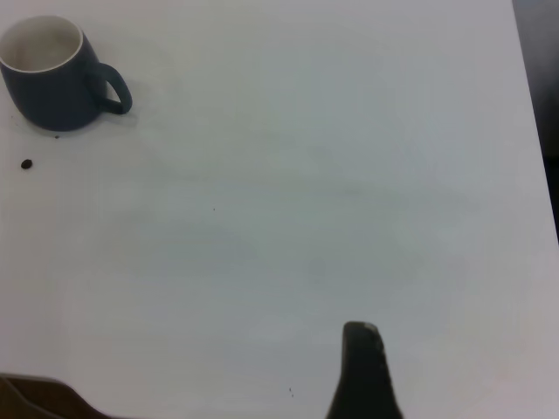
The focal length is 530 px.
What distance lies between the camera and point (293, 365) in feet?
1.480

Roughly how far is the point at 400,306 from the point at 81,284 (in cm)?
28.6

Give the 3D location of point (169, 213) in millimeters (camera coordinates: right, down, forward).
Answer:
(-102, -1, 516)

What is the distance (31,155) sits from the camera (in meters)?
0.542

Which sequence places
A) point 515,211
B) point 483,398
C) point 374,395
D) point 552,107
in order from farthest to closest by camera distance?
point 552,107 > point 515,211 > point 483,398 > point 374,395

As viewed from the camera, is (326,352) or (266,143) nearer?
(326,352)

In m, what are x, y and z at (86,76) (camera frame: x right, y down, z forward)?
(-0.178, -0.130, 0.506)

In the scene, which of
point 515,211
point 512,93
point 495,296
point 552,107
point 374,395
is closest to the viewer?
point 374,395

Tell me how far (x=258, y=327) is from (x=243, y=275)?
51mm

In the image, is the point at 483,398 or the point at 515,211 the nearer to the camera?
the point at 483,398

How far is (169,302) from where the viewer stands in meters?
0.473

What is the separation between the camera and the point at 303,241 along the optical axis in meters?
0.506

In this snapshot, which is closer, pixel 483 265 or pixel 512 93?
pixel 483 265

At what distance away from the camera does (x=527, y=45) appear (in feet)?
2.859

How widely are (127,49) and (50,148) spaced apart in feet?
0.503

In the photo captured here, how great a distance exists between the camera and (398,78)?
60.8cm

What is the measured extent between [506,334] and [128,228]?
1.167 ft

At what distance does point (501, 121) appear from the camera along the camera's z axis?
0.583 meters

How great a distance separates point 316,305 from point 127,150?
0.251 meters

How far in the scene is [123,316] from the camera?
46.6cm

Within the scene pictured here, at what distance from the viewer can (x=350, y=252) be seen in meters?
0.502

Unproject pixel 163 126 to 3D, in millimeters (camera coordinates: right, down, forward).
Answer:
(-118, -93, 565)

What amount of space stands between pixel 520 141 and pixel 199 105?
1.134ft
